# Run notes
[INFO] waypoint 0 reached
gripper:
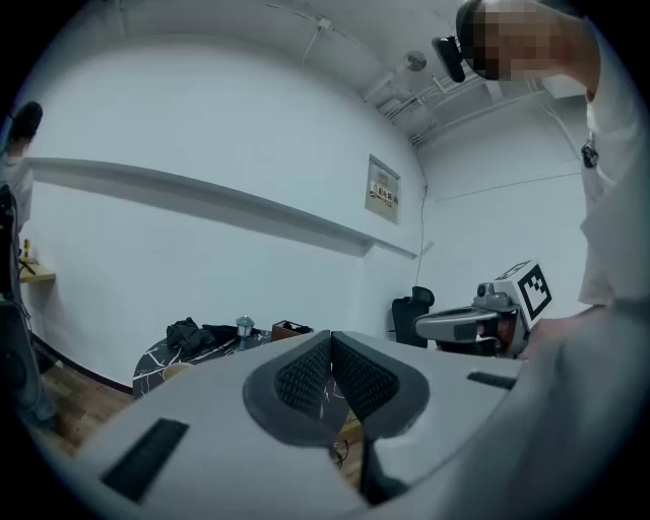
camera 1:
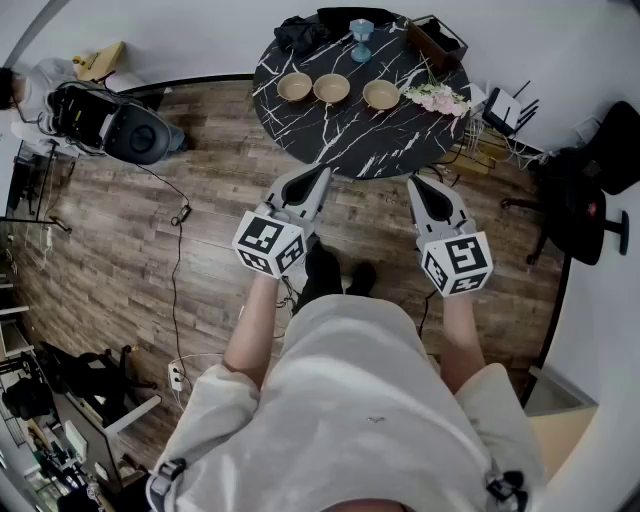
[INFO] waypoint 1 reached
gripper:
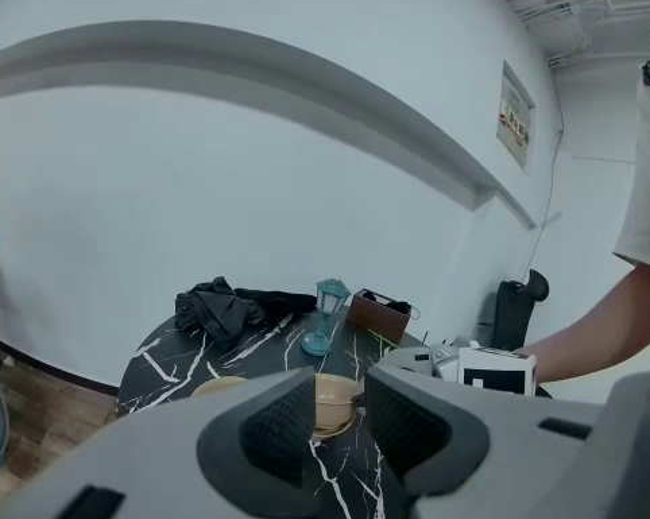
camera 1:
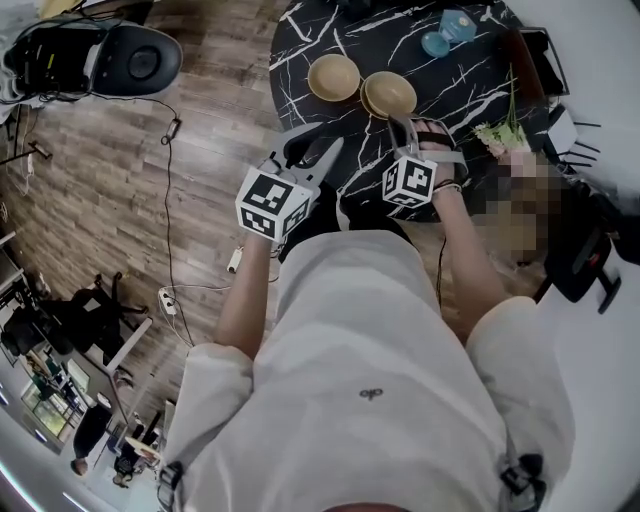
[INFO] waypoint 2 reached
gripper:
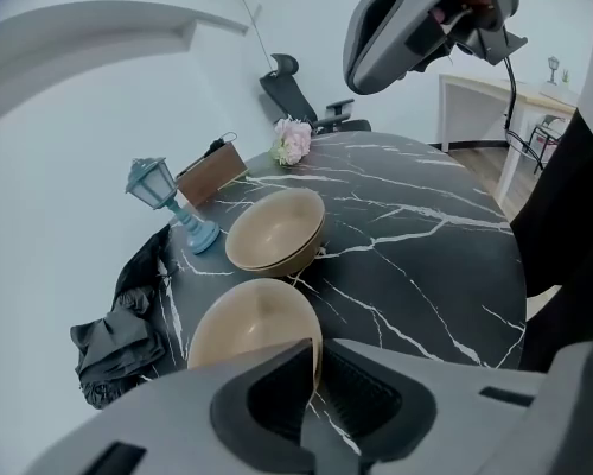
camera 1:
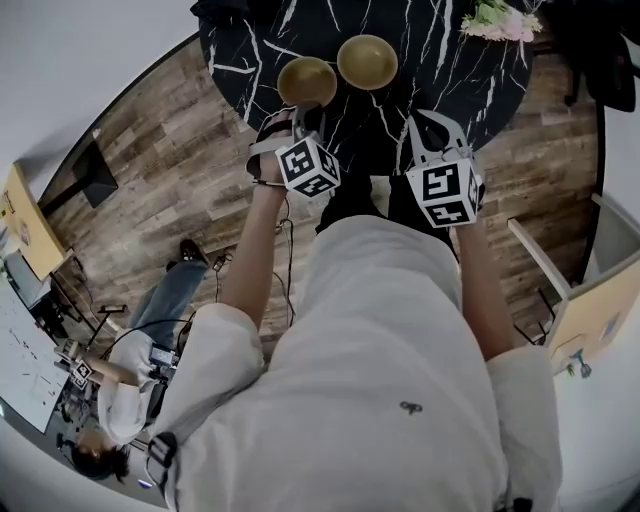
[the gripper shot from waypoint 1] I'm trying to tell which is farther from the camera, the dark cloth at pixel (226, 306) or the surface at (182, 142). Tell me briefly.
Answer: Looks like the surface at (182, 142).
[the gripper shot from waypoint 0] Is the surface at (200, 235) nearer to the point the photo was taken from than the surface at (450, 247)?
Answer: Yes.
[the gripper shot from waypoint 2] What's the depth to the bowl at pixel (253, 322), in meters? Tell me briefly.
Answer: Around 0.16 m.
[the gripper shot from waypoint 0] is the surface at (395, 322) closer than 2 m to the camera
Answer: Yes.
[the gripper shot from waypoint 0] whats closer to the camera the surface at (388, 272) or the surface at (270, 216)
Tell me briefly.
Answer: The surface at (270, 216).
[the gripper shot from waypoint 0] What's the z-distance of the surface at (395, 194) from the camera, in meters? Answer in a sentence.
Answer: I'd say 1.40 m.
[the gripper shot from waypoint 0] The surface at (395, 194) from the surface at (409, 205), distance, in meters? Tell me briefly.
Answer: Close to 0.23 m.
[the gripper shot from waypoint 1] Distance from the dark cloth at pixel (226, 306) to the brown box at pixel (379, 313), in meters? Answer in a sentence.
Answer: They're about 0.45 m apart.
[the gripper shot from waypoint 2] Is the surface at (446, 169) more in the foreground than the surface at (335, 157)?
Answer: Yes.
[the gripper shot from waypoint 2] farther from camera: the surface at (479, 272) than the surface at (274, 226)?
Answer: No.
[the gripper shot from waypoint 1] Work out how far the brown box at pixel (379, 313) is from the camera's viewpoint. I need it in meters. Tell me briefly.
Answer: 0.63 m, roughly.
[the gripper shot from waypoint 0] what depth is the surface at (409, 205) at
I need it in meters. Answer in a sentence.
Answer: It's about 1.47 m away.
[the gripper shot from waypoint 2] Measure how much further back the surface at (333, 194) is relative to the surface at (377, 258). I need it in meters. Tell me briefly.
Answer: 0.10 m farther.
